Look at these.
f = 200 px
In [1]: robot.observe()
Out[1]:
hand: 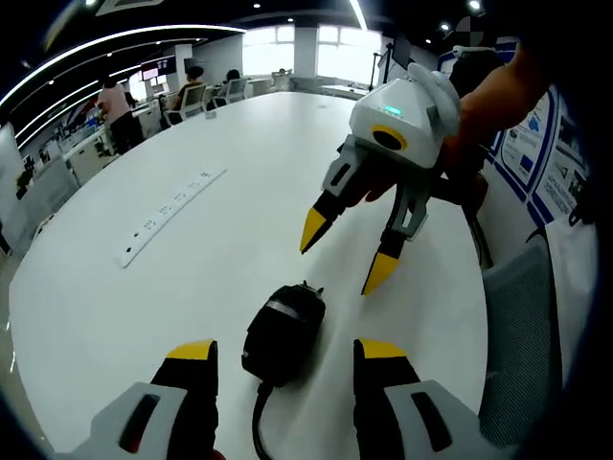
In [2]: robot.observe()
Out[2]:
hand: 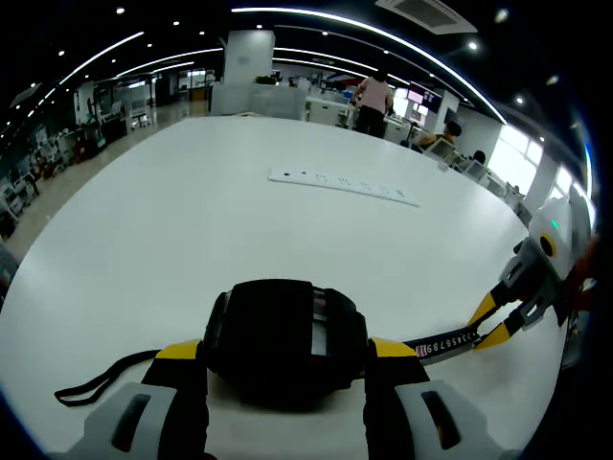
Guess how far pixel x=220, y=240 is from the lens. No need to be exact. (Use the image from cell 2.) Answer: 21 cm.
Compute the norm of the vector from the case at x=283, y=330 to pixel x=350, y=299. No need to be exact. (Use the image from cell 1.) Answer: 13 cm.
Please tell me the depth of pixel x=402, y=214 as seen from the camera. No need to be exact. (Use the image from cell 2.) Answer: 31 cm.
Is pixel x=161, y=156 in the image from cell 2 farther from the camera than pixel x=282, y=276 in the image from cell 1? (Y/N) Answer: Y.
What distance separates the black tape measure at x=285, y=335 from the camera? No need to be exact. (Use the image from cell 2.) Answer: 7 cm.
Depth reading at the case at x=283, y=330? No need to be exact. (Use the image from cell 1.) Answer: 13 cm.
